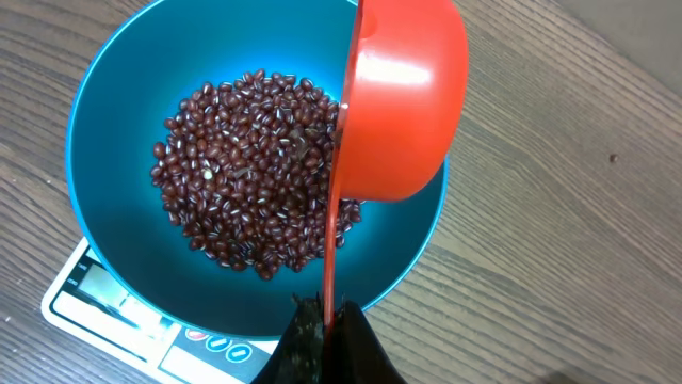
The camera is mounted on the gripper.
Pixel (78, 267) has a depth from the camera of 20.7 cm.
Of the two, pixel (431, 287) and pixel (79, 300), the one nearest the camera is pixel (79, 300).
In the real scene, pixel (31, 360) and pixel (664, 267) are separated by 49.4 cm, point to point.
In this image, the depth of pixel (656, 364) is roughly 29.3 cm.
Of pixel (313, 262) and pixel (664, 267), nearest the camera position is pixel (313, 262).
